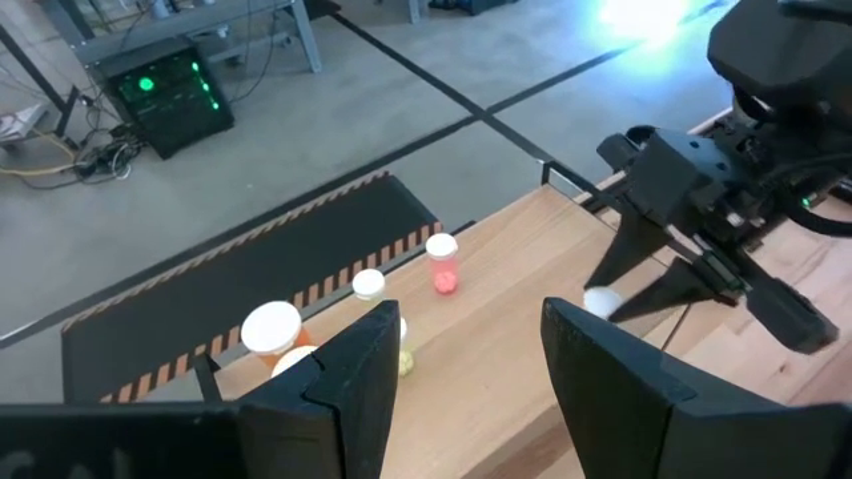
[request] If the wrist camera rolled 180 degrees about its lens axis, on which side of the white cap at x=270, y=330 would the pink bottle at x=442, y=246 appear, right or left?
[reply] left
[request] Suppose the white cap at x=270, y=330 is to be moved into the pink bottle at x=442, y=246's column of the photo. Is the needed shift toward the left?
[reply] no
